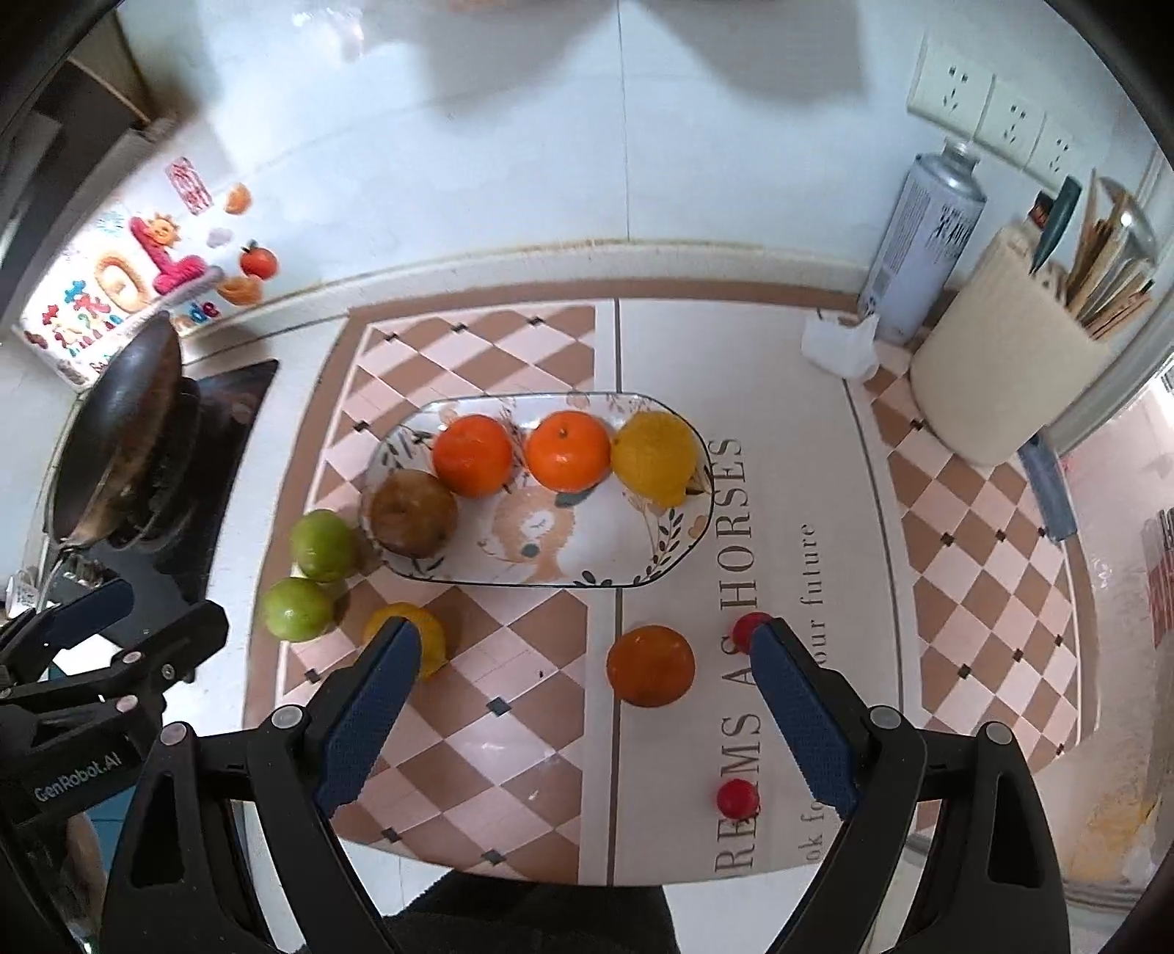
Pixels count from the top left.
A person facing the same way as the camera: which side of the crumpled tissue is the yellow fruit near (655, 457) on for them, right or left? left
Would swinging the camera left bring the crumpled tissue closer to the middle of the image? no
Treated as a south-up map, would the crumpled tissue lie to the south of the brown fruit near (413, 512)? yes
